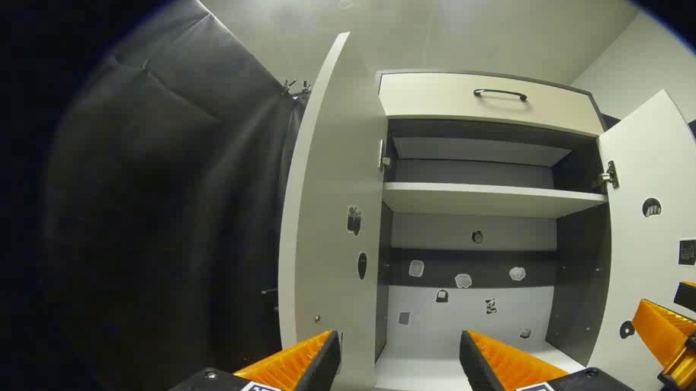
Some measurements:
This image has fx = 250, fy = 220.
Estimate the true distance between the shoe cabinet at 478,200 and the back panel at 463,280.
Approximately 253 millimetres.

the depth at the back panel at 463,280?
Its depth is about 514 millimetres.

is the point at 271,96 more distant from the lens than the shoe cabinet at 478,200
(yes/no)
yes

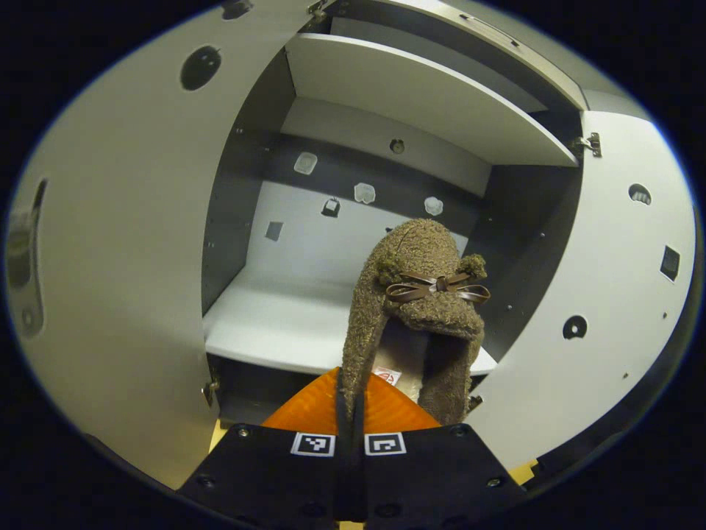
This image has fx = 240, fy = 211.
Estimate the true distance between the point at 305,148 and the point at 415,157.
Approximately 162 millimetres.

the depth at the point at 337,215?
Its depth is about 330 millimetres.

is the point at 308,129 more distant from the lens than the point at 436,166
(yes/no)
no

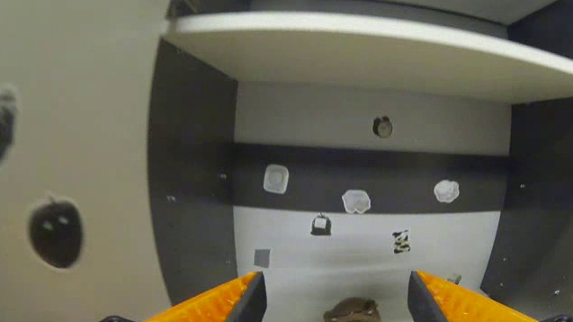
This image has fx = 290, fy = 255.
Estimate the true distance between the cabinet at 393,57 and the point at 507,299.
Approximately 509 millimetres.

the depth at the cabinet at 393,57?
Its depth is about 239 millimetres.

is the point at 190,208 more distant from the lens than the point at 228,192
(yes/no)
no

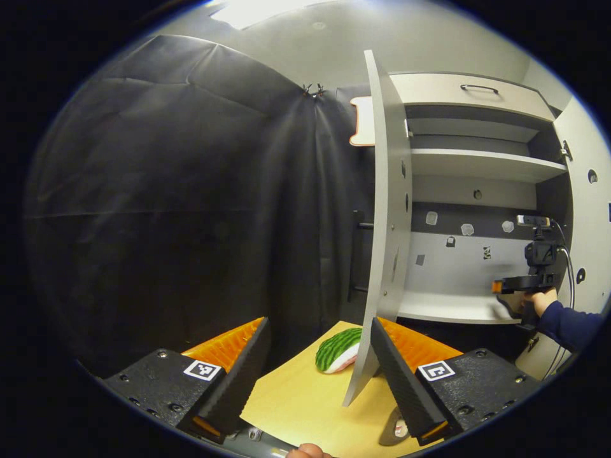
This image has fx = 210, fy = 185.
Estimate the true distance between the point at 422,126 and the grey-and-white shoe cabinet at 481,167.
Approximately 251 millimetres.

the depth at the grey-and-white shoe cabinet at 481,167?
Its depth is about 357 millimetres.

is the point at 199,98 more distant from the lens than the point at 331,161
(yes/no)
no

